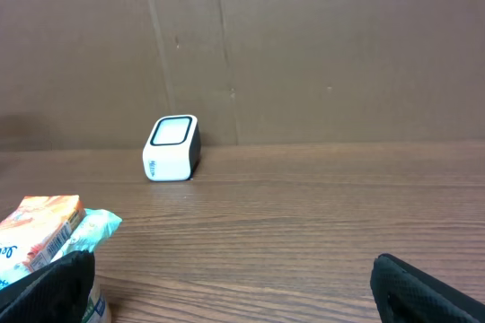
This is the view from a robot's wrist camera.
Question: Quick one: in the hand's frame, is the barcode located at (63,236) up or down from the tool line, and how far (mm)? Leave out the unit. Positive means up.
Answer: -83

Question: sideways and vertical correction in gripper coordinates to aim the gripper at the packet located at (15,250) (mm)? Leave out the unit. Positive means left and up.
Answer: [+156, -73]

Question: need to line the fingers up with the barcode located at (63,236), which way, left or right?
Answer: left

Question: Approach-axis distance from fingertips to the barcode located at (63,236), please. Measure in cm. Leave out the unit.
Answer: 11.5

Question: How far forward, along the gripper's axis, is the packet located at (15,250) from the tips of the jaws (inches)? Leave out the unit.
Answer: 3.4

